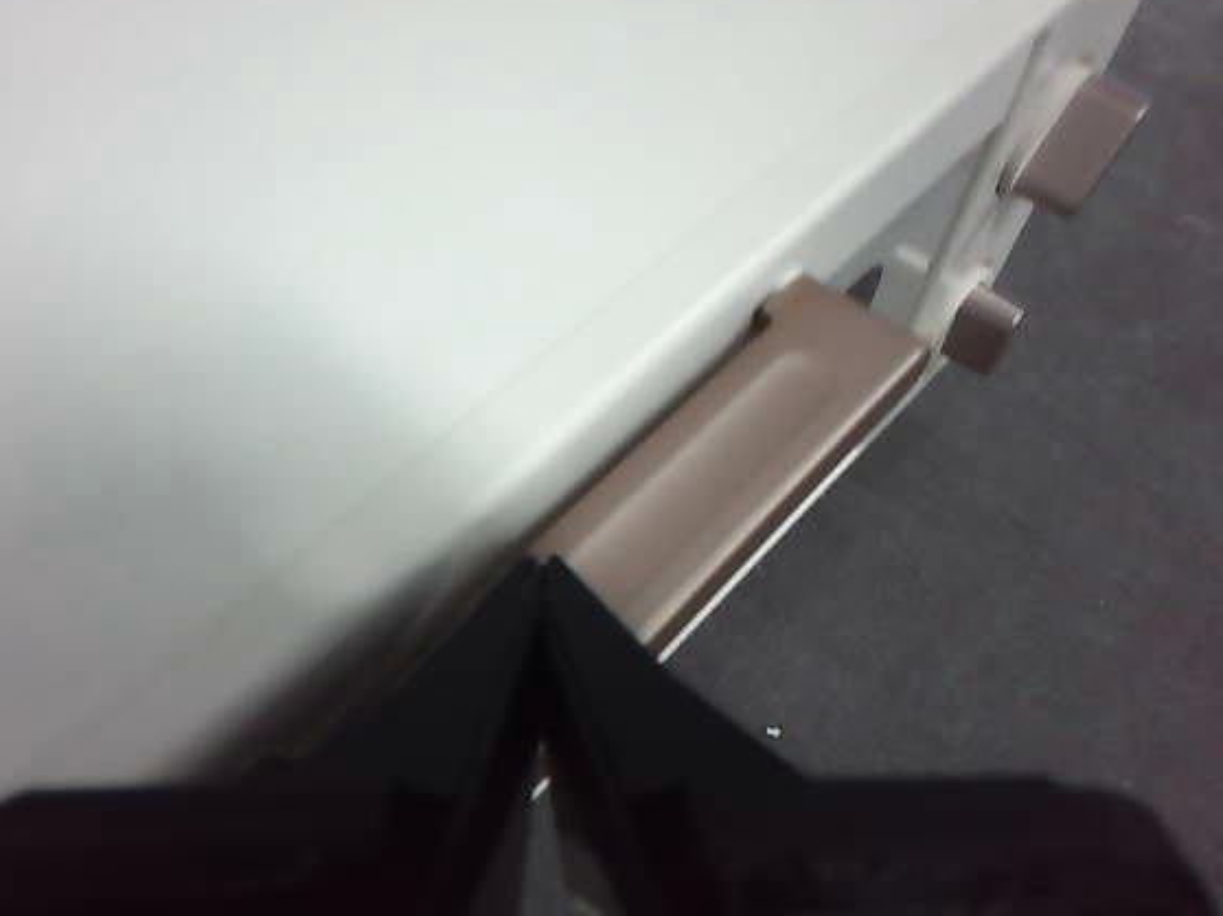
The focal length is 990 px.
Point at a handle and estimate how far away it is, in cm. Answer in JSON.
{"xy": [741, 459], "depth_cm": 16.0}
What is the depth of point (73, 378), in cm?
15.8
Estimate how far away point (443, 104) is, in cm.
19.4
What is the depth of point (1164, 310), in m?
0.42
